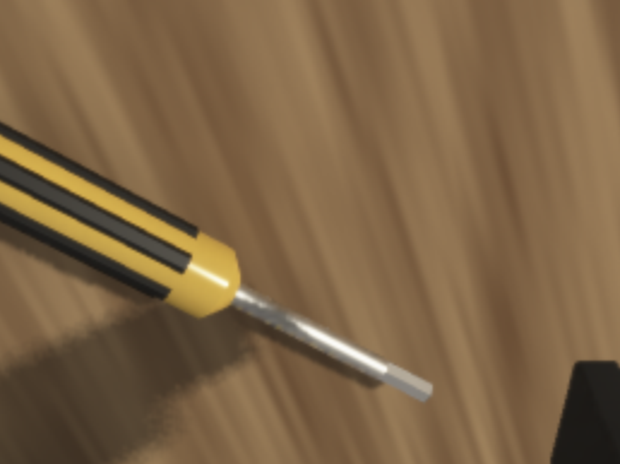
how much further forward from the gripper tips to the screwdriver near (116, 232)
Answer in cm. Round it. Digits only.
3

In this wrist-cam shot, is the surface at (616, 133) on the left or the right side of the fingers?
right

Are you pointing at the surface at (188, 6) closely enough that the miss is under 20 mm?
No.

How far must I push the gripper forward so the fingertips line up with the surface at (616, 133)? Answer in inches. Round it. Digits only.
2

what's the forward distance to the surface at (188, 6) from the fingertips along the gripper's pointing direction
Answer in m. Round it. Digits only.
0.04

